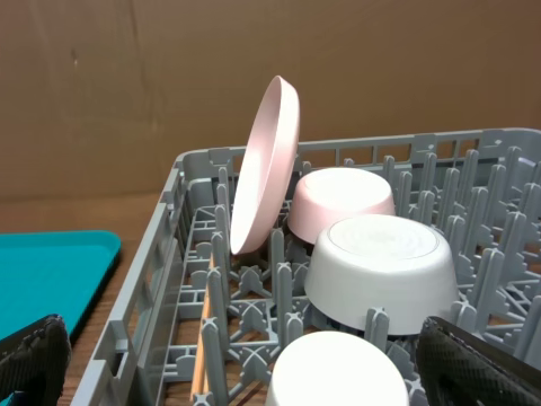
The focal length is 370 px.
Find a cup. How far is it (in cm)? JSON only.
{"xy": [335, 372], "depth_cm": 15.7}
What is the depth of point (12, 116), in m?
0.59
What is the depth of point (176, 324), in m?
0.34
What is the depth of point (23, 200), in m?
0.65
